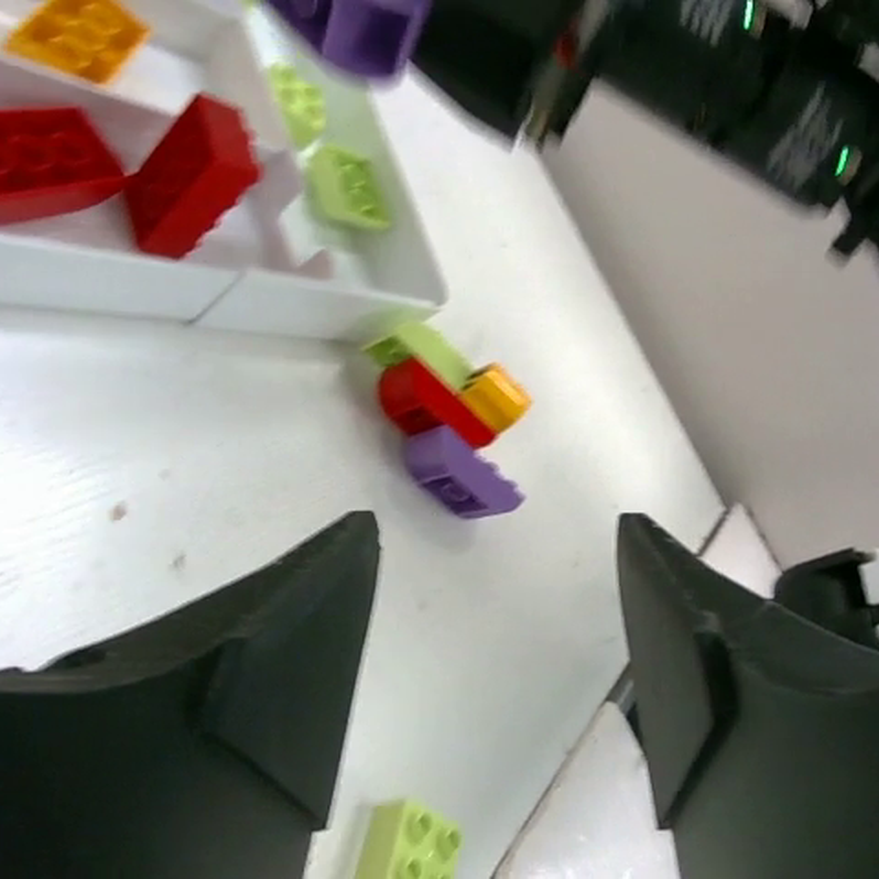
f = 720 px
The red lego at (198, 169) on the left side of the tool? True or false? True.
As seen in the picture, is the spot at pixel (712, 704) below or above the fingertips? Below.
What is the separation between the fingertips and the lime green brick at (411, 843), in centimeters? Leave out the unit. 17.8
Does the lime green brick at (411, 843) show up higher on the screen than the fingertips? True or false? False.
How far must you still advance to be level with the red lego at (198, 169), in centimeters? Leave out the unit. 16.9
